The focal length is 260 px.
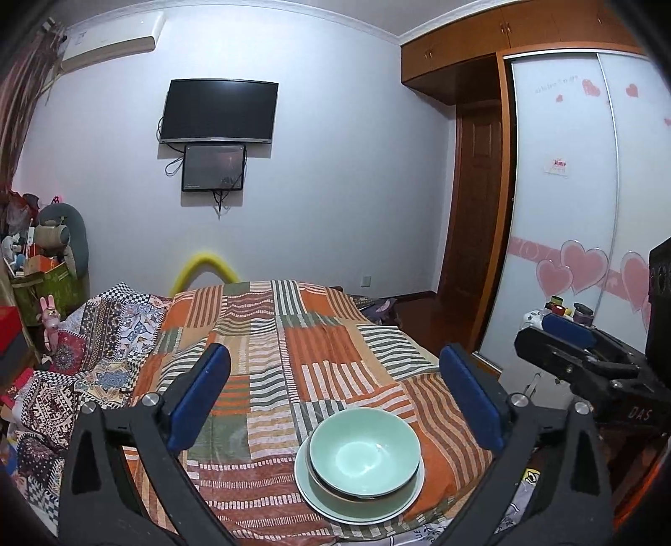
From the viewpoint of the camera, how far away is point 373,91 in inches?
67.27

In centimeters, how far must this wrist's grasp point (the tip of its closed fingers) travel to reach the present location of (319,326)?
59.0

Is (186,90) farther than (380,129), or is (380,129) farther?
(380,129)

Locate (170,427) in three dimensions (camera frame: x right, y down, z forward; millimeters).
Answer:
(-56, 53, 62)

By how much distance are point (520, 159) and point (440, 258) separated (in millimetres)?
1480

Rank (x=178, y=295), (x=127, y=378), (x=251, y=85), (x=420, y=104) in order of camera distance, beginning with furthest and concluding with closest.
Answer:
(x=420, y=104)
(x=251, y=85)
(x=178, y=295)
(x=127, y=378)

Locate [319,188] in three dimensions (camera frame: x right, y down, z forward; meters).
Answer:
(-0.122, -0.592, 1.775)

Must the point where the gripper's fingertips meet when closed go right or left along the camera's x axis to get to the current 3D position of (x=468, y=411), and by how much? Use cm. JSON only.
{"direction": "right", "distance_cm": 5.5}

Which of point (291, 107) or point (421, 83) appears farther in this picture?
point (421, 83)

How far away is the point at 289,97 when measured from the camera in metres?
1.47

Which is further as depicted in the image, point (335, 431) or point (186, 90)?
point (186, 90)

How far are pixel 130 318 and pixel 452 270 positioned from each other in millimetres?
2501

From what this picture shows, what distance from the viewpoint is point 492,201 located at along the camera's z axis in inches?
72.68

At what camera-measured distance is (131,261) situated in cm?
130.7

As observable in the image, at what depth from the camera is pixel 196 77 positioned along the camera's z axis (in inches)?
44.99

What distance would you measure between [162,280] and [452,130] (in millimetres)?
2837

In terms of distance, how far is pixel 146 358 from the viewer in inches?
22.99

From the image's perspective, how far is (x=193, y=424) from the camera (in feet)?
0.24

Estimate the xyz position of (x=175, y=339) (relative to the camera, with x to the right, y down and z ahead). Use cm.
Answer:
(-49.7, 21.0, 66.0)

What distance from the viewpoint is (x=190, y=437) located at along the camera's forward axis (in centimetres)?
6.9

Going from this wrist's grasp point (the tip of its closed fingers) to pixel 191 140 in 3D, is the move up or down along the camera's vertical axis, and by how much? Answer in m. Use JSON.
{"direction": "up", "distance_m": 0.829}

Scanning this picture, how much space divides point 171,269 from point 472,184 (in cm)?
252.4

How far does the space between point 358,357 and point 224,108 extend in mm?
1574

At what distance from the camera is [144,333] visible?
0.71m

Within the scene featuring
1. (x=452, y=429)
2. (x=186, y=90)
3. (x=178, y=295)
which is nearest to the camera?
(x=452, y=429)

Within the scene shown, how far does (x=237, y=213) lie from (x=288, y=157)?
50.8cm

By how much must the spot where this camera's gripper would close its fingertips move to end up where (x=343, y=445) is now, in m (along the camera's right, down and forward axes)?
(0.010, 0.222, 0.187)
